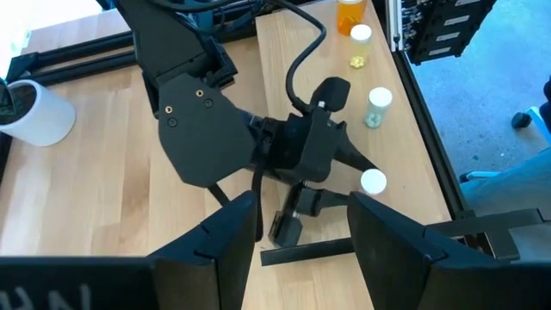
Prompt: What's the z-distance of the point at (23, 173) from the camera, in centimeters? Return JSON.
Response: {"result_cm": 50.0}

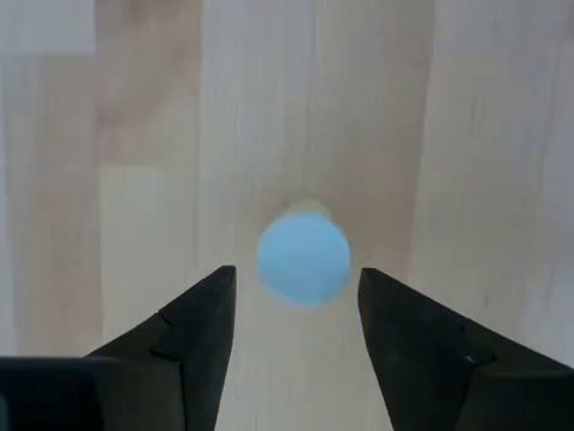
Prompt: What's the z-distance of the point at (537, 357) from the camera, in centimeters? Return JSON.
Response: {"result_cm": 6.3}

